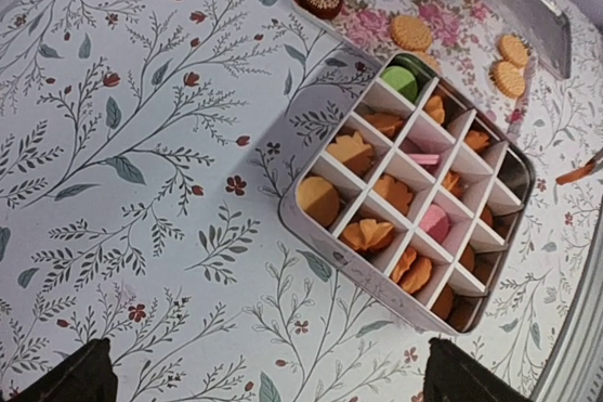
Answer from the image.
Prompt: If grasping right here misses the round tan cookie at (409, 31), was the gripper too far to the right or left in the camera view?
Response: left

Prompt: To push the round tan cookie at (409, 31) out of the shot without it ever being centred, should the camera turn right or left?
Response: left

